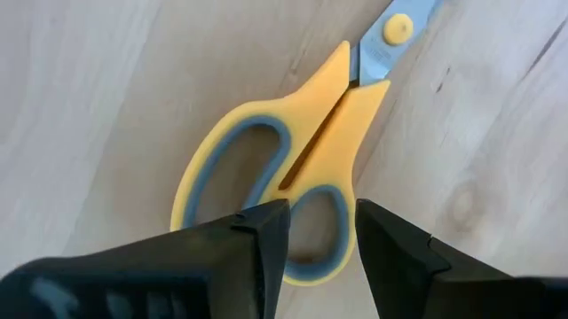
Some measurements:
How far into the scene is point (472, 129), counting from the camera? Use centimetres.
about 11.6 cm
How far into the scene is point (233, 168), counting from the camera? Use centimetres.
about 9.9 cm
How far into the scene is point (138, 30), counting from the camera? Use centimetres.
about 8.1 cm
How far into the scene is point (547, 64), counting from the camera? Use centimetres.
about 11.7 cm
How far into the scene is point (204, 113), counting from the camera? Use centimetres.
about 9.0 cm
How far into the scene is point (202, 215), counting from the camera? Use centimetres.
about 9.9 cm
